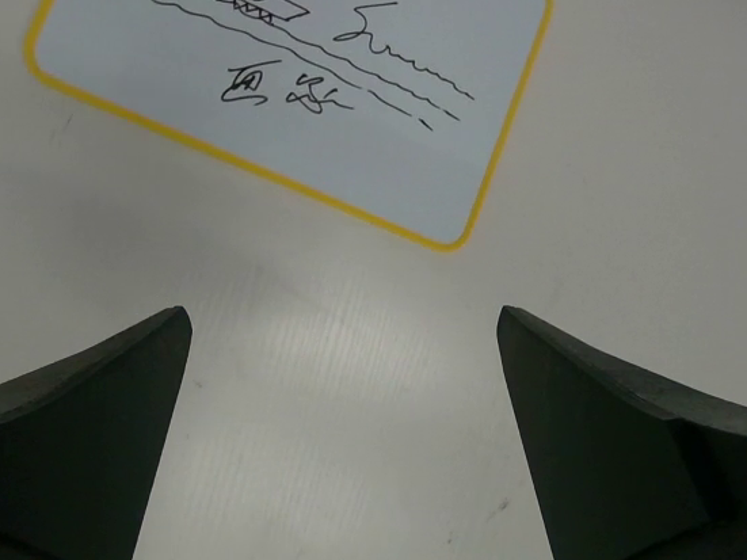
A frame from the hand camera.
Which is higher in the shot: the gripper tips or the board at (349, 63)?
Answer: the board at (349, 63)
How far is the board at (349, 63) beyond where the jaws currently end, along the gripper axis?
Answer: 244 millimetres
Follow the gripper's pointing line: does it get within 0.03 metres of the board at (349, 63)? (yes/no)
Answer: no
